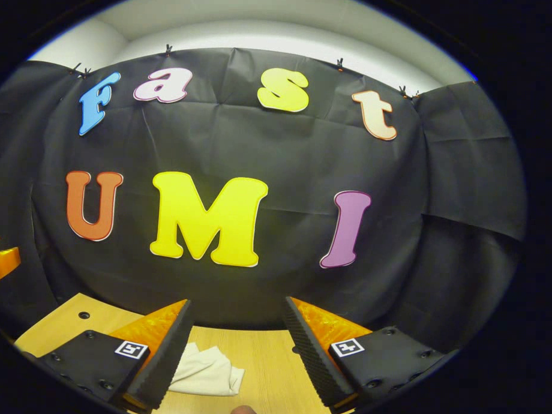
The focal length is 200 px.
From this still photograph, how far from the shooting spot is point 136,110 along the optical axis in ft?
1.526

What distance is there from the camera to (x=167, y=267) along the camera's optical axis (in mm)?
544

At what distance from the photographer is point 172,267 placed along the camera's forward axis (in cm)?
54.8

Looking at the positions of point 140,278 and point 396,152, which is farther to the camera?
point 396,152

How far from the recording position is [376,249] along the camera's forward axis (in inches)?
27.66

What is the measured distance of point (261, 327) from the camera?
2.106 ft

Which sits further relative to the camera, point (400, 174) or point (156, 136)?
point (400, 174)

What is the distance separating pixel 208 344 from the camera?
0.494 metres

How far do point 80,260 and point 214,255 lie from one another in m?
0.609

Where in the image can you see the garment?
[208,371]

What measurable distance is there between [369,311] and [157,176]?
1.125 metres

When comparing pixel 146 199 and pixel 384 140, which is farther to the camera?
pixel 384 140

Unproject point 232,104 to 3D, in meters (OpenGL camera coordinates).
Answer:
(-0.132, 0.406, -0.569)

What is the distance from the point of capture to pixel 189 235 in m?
0.558

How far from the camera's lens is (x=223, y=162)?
0.574 m

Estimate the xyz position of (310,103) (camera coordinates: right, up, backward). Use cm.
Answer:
(15.1, 44.2, -62.8)

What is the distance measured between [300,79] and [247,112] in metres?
0.305

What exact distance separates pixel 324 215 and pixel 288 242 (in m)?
0.160
